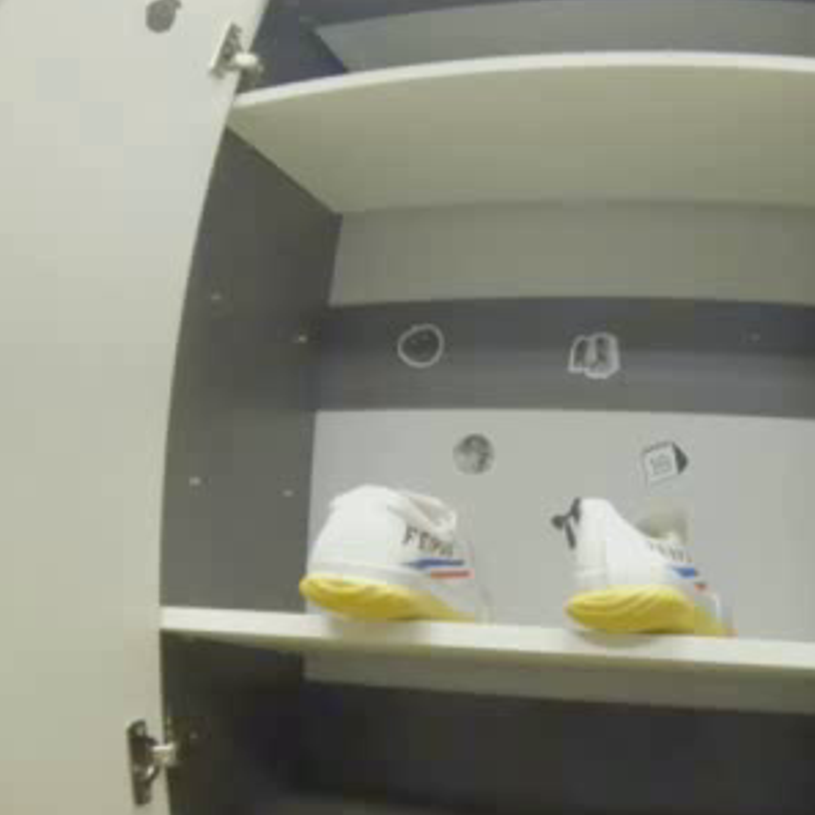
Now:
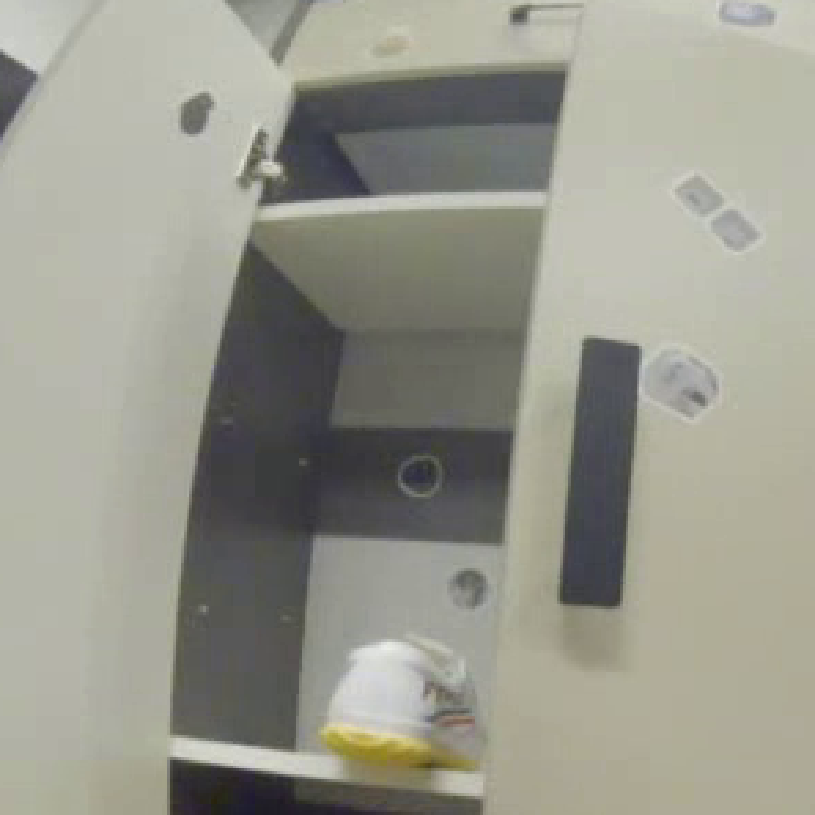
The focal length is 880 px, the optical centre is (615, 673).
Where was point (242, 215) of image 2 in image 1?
[218, 103]
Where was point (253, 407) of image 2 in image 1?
[244, 287]
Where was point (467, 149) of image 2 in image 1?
[448, 30]
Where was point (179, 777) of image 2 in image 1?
[170, 648]
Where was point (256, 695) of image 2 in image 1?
[254, 565]
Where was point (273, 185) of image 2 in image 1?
[249, 74]
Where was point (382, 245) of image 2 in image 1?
[366, 125]
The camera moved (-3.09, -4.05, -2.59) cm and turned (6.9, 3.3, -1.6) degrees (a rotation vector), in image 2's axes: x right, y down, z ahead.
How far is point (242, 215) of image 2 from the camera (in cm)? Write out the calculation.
Match in image 1: (218, 103)
Lens distortion: too large to triangulate
Depth: about 53.0 cm
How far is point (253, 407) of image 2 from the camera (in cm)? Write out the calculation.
Match in image 1: (244, 287)
Lens distortion: too large to triangulate
Depth: about 64.4 cm
